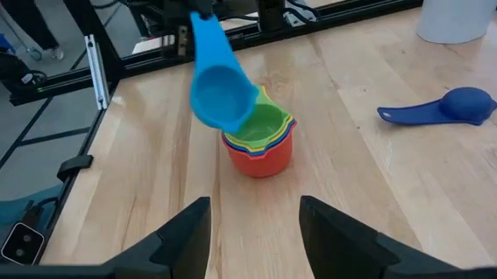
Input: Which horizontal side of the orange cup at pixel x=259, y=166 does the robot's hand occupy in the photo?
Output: left
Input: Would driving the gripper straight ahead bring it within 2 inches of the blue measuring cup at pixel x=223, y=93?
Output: yes
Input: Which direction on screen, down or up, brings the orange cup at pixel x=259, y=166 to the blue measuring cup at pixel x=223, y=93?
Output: up
